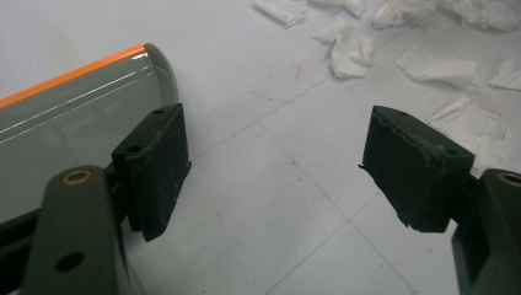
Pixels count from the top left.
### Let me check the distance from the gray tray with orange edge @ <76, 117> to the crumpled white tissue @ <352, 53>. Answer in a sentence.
That's roughly 22.5 centimeters.

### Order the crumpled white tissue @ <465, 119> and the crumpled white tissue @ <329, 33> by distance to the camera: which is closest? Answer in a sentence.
The crumpled white tissue @ <465, 119> is in front.

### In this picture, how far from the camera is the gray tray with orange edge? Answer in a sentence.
The camera is 19.3 centimeters from the gray tray with orange edge.

